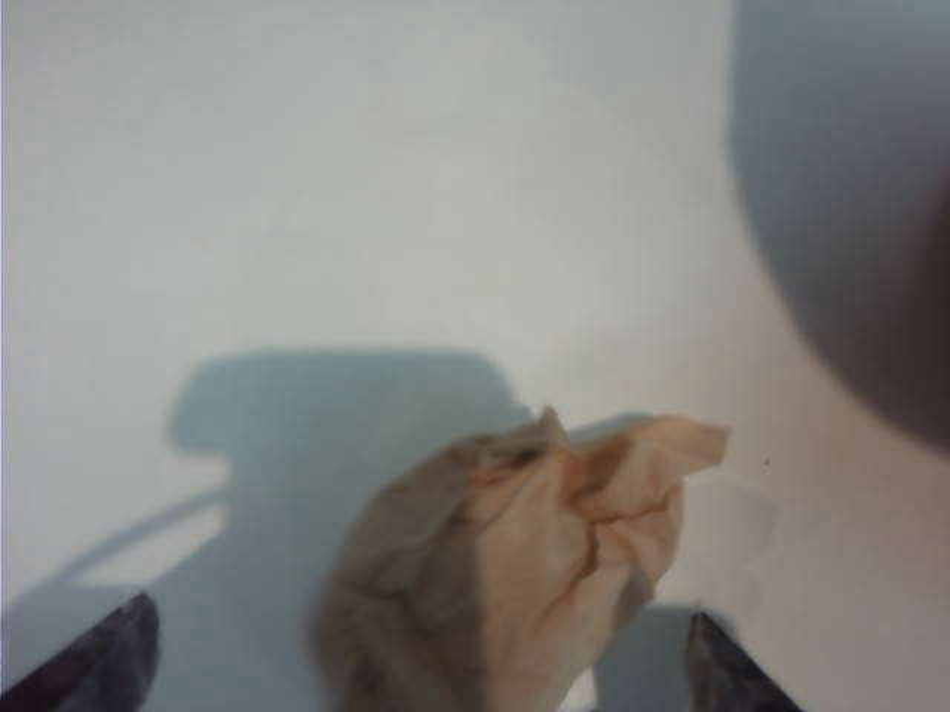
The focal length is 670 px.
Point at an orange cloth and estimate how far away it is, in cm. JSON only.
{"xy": [490, 574], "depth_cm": 12.1}
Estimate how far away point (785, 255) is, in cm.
19.1
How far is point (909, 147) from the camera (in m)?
0.207
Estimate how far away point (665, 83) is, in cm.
21.5
